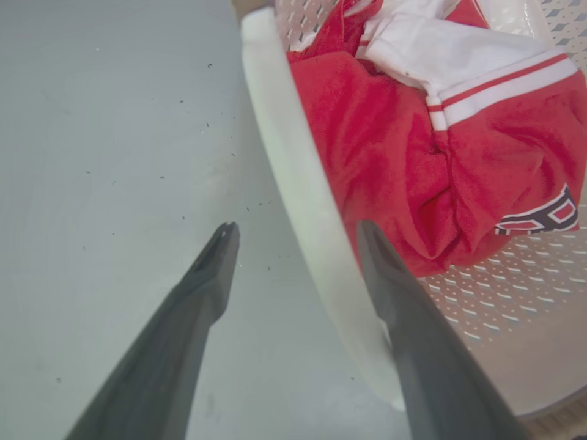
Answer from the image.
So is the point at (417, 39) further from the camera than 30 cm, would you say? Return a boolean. False
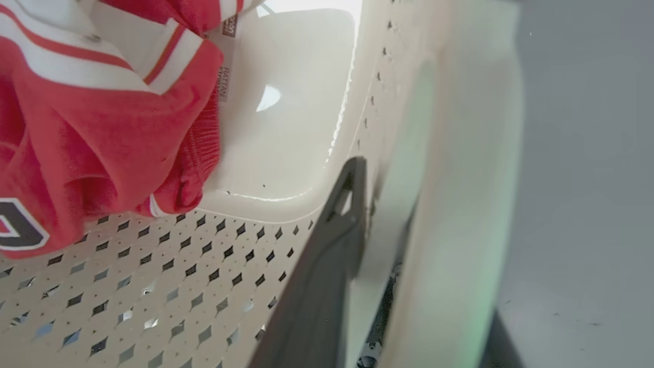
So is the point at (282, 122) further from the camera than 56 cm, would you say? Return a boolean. False
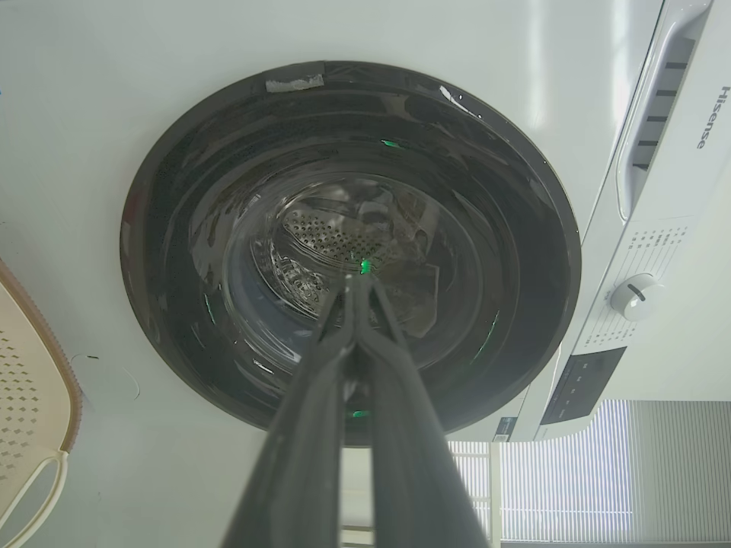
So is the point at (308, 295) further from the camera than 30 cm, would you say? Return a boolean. True
